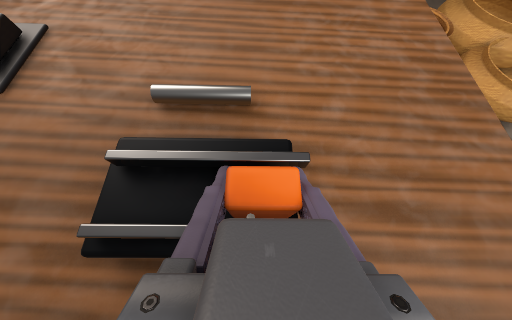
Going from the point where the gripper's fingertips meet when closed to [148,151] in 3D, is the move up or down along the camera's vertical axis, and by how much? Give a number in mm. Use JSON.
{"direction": "up", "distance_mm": 21}

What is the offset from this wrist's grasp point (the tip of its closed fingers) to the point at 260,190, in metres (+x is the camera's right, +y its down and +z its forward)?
(-0.001, 0.006, -0.051)

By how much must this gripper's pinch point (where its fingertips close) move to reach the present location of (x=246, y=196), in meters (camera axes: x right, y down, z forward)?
(-0.010, 0.010, -0.052)

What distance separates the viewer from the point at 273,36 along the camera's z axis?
322 mm

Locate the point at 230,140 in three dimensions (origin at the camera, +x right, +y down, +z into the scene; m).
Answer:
(-0.026, -0.020, 0.189)

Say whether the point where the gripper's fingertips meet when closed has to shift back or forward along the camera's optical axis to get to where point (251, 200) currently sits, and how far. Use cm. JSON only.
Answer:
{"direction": "back", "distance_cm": 5.3}

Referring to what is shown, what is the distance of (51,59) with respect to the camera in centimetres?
29.1

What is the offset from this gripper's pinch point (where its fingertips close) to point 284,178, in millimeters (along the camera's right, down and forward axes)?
(14, -1, -47)

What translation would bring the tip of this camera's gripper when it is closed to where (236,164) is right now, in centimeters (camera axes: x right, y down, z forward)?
(-2.2, -0.9, 0.0)

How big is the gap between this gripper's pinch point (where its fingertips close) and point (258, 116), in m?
0.114

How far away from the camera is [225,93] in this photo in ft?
0.791

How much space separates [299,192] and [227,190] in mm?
46

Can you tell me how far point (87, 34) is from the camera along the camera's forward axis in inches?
12.43

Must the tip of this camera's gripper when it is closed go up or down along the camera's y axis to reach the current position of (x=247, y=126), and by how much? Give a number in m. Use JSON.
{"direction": "up", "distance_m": 0.058}

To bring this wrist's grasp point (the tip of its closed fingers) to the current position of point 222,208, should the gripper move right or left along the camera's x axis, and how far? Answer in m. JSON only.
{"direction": "left", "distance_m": 0.025}

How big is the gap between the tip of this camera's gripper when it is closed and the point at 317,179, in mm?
87

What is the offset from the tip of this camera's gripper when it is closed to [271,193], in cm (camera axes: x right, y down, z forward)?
(0.6, 0.8, -5.1)

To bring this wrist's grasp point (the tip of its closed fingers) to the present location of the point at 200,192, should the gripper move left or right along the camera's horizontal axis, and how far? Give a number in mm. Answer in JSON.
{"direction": "left", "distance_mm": 54}

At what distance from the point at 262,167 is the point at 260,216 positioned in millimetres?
43

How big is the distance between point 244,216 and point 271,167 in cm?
4.8
